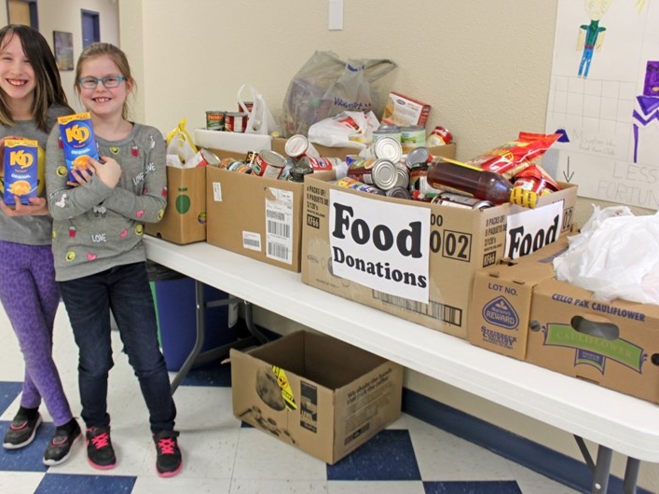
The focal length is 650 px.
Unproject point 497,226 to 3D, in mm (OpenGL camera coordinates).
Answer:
(334, 40, -1297)

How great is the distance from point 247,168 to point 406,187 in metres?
0.55

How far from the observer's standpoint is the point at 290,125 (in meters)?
2.30

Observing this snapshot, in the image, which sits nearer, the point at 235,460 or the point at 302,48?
the point at 235,460

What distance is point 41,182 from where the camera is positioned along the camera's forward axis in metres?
1.71

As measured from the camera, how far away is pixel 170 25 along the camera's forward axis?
301cm

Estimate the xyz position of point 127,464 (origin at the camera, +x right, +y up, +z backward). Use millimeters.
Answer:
(-631, -679, -2002)

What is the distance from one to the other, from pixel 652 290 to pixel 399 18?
1.33 metres

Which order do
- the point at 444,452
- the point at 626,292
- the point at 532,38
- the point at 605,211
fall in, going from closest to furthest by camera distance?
the point at 626,292 → the point at 605,211 → the point at 532,38 → the point at 444,452

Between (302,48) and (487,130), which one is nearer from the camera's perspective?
(487,130)

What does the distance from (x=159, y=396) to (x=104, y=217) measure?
1.96 ft

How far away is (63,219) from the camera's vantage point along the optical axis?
1727 mm

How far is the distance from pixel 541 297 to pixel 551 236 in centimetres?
37

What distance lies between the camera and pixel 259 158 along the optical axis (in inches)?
70.7

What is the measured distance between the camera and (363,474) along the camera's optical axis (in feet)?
6.53

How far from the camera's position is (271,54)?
8.48ft

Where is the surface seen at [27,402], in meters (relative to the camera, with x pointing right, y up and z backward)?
(-1.00, -0.52, -2.13)

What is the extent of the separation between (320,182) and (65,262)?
2.52 feet

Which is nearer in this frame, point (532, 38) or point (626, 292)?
point (626, 292)

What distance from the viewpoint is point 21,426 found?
2.10 metres

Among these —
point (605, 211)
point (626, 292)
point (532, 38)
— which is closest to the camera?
point (626, 292)

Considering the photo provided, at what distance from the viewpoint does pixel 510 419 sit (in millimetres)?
2062

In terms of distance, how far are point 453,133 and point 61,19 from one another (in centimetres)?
943
